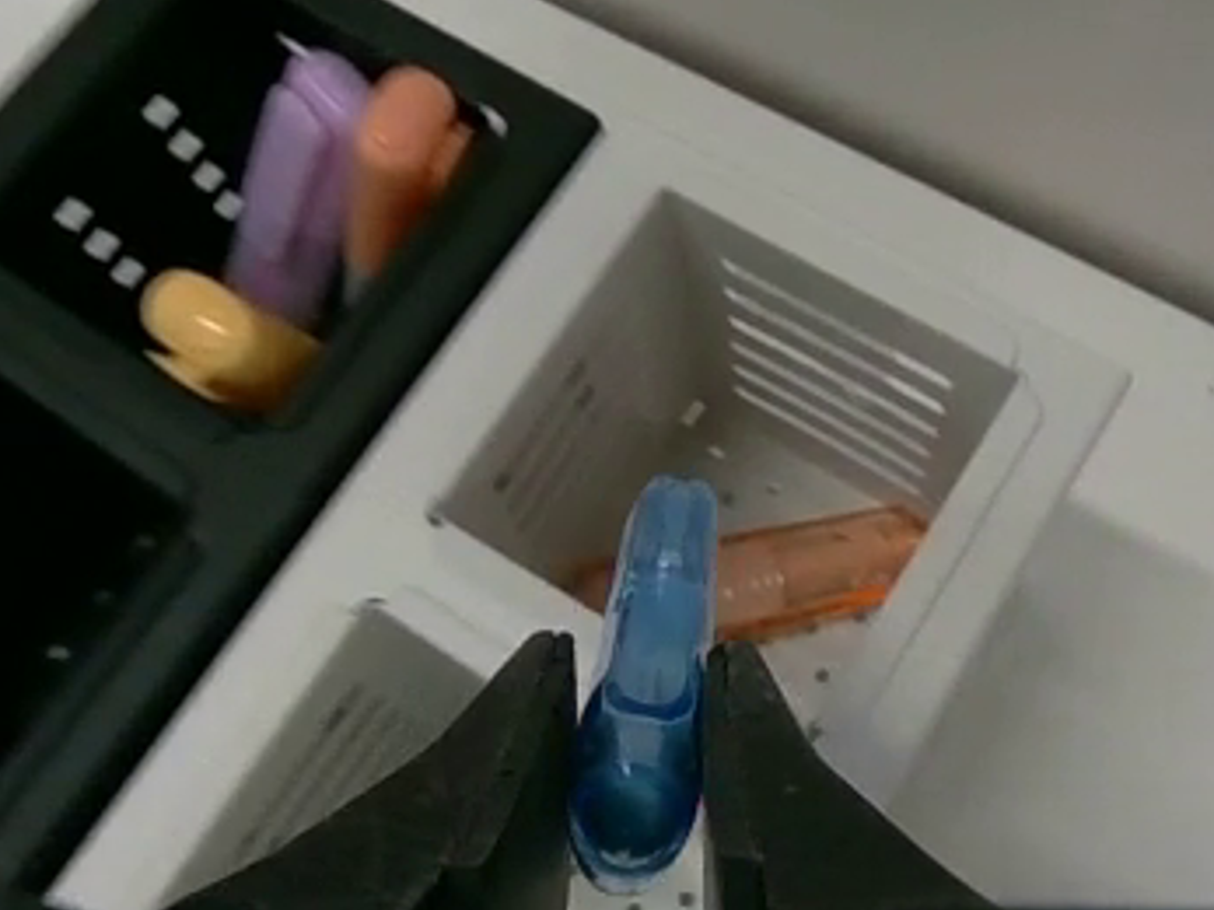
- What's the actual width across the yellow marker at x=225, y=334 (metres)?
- roughly 0.018 meters
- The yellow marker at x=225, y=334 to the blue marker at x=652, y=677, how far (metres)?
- roughly 0.137 meters
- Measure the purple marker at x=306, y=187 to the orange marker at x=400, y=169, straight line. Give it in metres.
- roughly 0.034 meters
